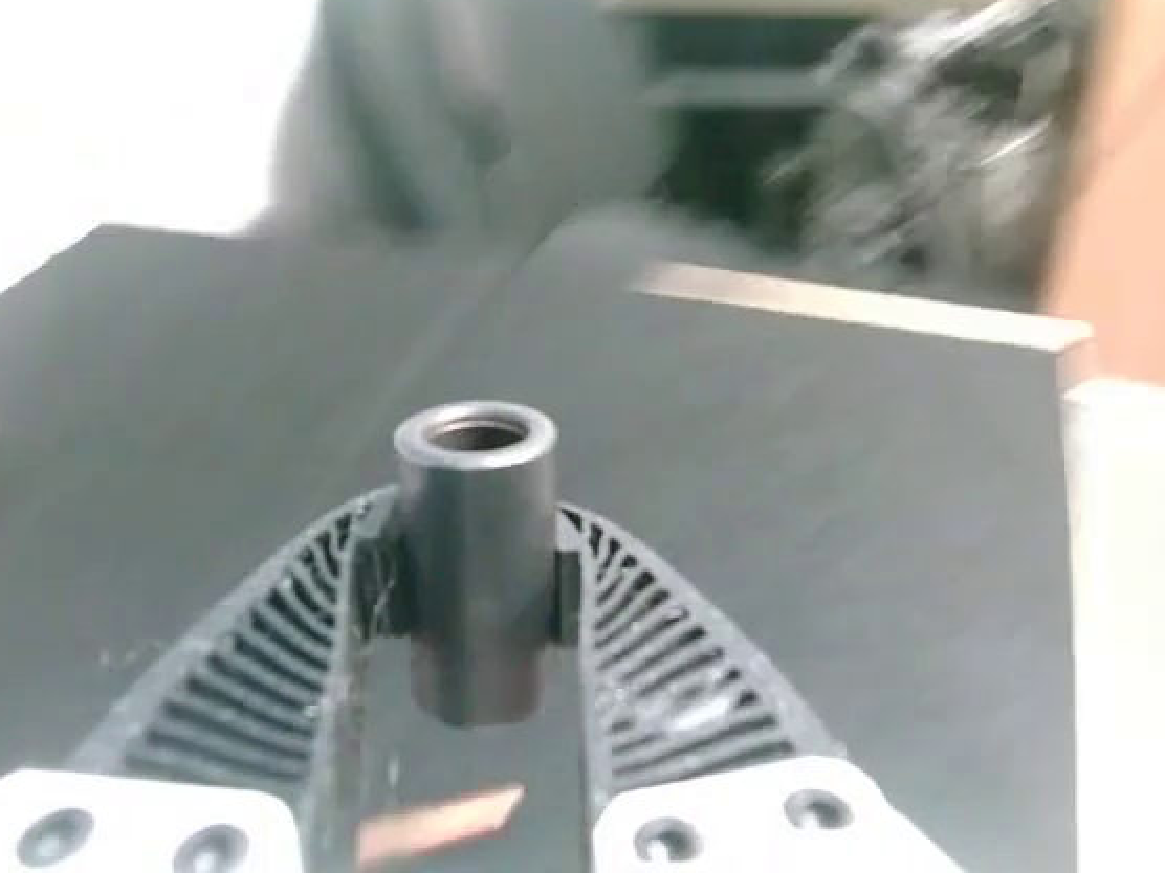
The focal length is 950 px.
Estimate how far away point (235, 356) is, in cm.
50.2
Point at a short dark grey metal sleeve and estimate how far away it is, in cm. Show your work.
Pixel: (499, 610)
Edges: (475, 403), (475, 725)
Apparent size = 725 - 403 = 322 px
True size ~ 4.1 cm
Depth = focal length * true size / apparent size = 950 * 4.1 / 322 = 12.1 cm
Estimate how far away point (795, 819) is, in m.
0.076
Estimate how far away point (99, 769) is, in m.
0.080
